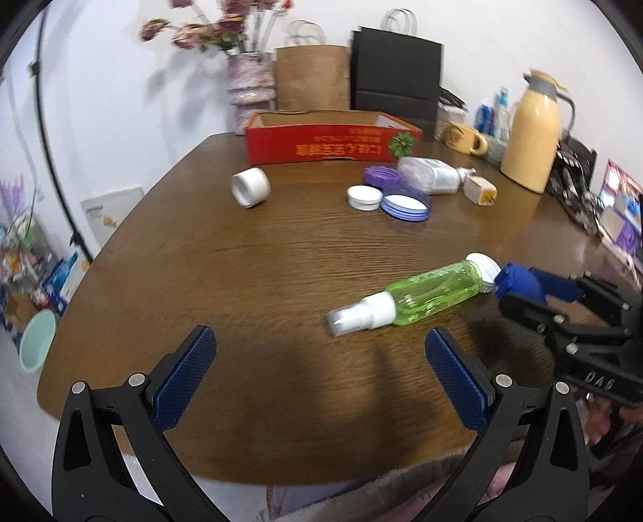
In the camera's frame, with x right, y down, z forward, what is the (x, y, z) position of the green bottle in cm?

(6.2, 2.9, 15.5)

